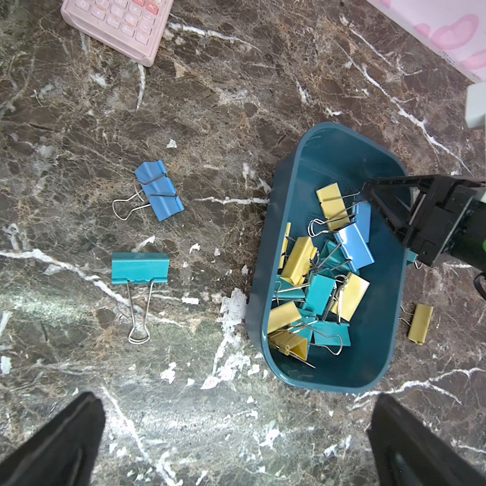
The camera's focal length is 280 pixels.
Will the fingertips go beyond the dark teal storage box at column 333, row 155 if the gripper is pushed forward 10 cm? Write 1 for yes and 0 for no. 0
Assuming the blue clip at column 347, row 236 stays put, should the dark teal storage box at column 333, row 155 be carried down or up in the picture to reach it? down
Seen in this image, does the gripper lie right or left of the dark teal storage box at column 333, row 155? left
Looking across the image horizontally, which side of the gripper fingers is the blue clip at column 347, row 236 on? right
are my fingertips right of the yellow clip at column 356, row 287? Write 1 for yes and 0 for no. 0
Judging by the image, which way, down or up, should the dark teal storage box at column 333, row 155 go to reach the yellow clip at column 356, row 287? down
